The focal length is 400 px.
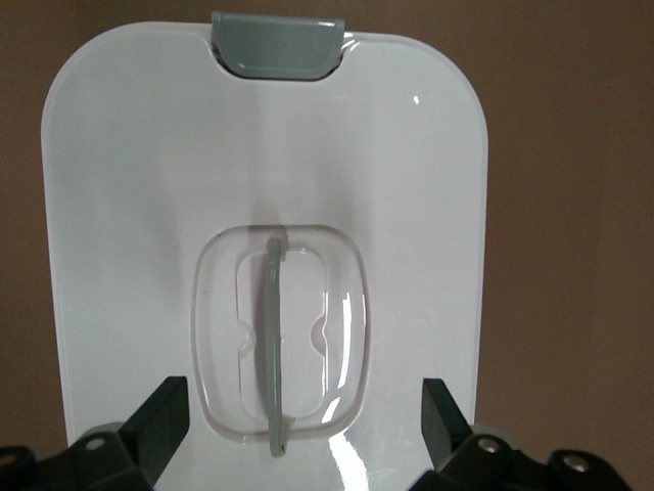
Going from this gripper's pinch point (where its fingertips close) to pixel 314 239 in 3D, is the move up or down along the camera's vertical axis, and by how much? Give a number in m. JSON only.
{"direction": "up", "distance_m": 0.068}

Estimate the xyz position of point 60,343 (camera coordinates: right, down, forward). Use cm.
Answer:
(-14.2, 4.9, 20.7)

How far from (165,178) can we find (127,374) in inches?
4.27

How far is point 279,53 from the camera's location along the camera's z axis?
0.636ft

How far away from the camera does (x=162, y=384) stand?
0.143 metres

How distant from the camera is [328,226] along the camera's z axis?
217 millimetres

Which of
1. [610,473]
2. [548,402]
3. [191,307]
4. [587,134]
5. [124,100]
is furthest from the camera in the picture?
[548,402]

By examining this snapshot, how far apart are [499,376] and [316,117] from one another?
0.342 meters

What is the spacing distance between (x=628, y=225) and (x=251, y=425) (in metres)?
0.421

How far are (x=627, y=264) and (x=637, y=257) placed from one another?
0.013 metres

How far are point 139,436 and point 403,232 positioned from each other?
0.516ft

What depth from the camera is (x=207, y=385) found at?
0.735 ft

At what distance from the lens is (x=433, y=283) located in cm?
22.9

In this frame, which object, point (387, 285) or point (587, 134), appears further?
point (587, 134)

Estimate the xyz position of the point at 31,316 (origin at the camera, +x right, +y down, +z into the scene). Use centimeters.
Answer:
(-24.7, 5.5, 32.4)

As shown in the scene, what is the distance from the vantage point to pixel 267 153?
0.204 m

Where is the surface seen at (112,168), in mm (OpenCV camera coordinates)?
(-108, -41, 196)

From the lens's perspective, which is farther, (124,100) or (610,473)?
(124,100)

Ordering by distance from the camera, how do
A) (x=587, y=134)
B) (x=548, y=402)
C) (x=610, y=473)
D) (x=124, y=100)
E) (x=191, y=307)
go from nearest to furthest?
(x=610, y=473)
(x=124, y=100)
(x=191, y=307)
(x=587, y=134)
(x=548, y=402)

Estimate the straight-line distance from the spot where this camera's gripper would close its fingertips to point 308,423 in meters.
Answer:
0.082

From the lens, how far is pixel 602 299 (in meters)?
0.417

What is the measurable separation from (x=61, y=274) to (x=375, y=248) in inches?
6.51

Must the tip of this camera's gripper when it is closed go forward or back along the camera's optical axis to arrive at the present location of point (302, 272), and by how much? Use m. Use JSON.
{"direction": "forward", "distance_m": 0.056}

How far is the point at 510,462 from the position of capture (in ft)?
0.324

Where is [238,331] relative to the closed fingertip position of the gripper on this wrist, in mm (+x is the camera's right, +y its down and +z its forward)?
(-41, -16, 58)

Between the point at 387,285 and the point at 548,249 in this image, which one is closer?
the point at 387,285

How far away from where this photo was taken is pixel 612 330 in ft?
1.391
